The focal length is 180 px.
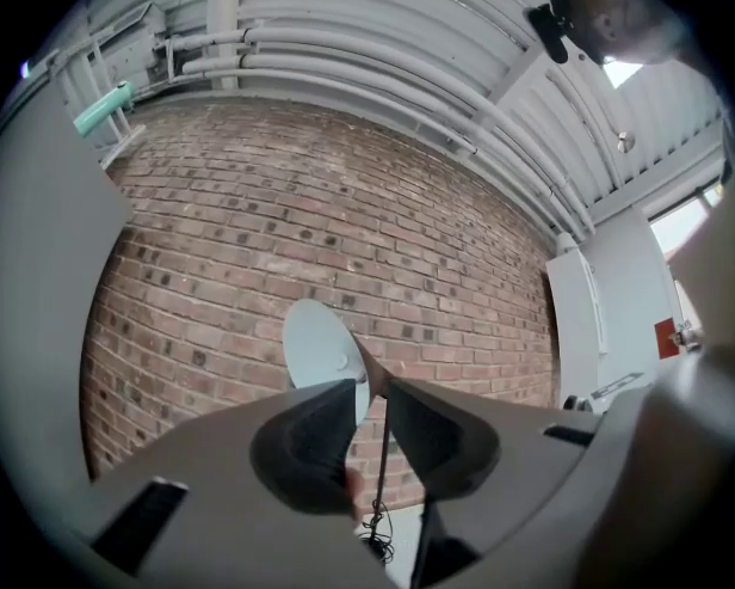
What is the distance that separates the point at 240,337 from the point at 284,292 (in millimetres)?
161

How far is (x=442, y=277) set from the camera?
641mm

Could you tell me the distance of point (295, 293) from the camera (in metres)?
0.460

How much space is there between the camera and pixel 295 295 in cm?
45.8

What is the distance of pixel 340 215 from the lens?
572 millimetres

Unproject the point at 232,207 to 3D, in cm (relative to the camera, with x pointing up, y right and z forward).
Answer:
(27.4, -42.7, 45.6)

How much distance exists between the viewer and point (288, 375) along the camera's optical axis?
1.310 feet

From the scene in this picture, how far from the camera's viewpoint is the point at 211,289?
38.7 cm

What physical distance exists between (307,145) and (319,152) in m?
0.071

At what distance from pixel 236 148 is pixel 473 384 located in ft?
4.252

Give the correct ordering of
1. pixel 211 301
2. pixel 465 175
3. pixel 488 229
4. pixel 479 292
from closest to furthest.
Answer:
pixel 211 301
pixel 479 292
pixel 488 229
pixel 465 175

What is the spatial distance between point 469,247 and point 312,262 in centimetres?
69.1

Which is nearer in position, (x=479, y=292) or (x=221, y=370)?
(x=221, y=370)

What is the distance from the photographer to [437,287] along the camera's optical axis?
24.45 inches

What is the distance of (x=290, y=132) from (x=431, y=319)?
1005 mm

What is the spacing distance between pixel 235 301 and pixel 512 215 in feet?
5.617

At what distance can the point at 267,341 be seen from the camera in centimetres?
40.6

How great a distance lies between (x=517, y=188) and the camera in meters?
1.059

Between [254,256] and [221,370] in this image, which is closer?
[221,370]

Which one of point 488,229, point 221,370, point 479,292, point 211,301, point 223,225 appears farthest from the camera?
point 488,229

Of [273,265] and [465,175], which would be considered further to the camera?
[465,175]

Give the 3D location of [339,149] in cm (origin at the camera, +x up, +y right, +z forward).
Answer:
(64.6, -12.6, 67.1)

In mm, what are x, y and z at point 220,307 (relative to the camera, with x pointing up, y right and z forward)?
(-34, -375, 384)
